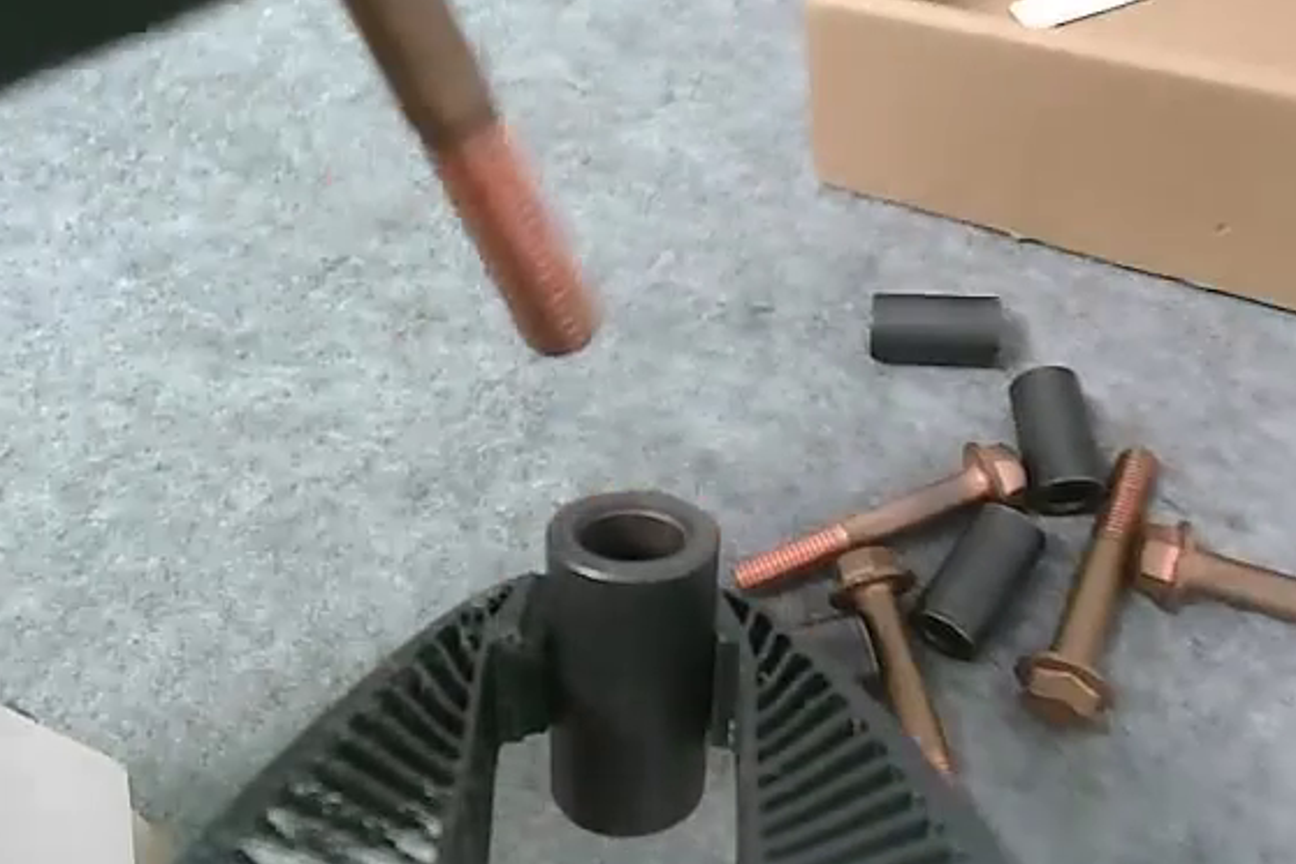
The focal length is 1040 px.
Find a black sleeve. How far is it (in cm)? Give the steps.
Location: (627, 686)
Opposite edges: (623, 492), (623, 835)
Size in the image = 835 - 492 = 343 px
Physical size ≈ 4.3 cm
Distance from the camera = focal length · physical size / size in the image = 1040 · 4.3 / 343 = 13.0 cm
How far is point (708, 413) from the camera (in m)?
0.291
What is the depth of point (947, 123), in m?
0.282
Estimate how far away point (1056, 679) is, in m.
0.222
